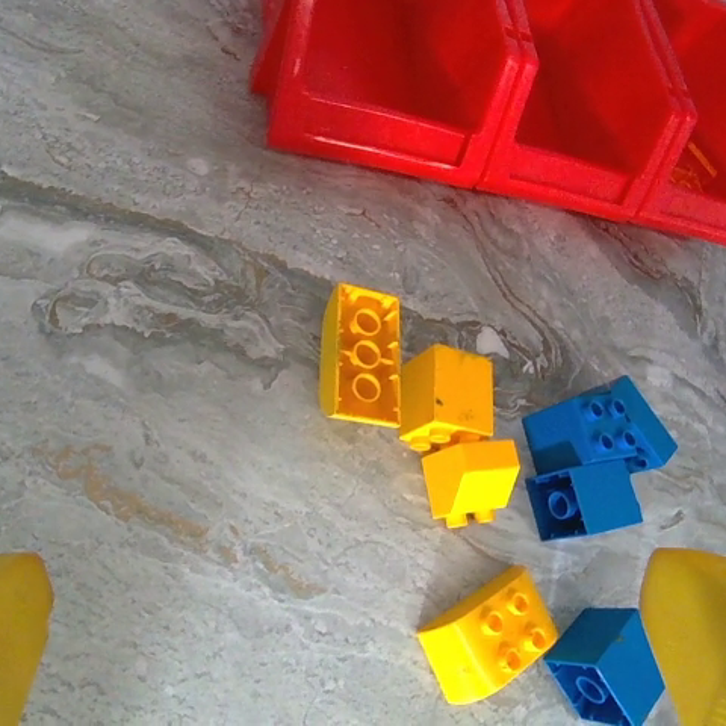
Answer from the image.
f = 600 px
> Would the claim 'the yellow brick at 362,318 sits to the left of the orange lego at 499,628 from the camera's view' be accurate? Format: JSON
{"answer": "yes"}
> Treating the picture as a map oriented with south at the top, which is further south: the yellow brick at 362,318 or the orange lego at 499,628? Format: JSON
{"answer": "the yellow brick"}
> Which side of the yellow brick at 362,318, left or right, should a spoon go if it must sit between the yellow brick at 362,318 and the blue lego at 607,424 in the picture? Format: JSON
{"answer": "right"}
